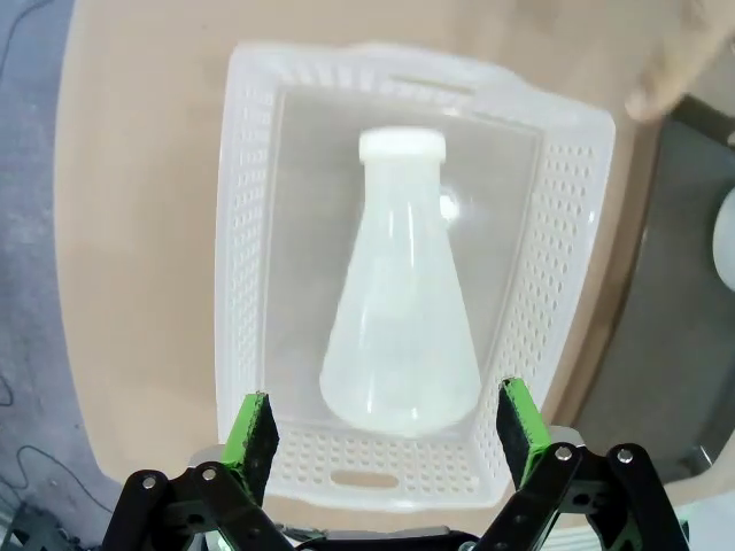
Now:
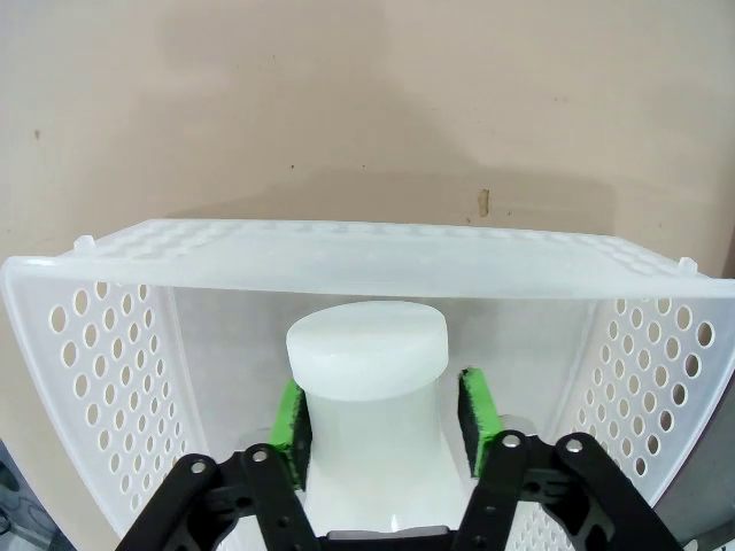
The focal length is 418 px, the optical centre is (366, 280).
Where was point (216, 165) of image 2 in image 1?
hidden
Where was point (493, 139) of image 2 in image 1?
hidden
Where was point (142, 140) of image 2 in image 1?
[279, 41]
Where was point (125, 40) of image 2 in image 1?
out of view
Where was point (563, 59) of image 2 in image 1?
[507, 30]
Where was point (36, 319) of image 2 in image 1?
[239, 82]
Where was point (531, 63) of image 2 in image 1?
[489, 31]
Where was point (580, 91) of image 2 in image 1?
[516, 47]
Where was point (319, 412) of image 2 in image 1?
[371, 173]
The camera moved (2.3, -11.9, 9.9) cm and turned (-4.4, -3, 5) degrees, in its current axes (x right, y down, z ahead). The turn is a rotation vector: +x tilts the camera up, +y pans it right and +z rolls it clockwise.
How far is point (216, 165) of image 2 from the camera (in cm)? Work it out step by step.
Match in image 1: hidden, so can't triangulate
Depth by eye: about 13.9 cm
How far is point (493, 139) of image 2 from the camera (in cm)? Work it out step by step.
Match in image 1: hidden, so can't triangulate
Depth by eye: about 13.6 cm
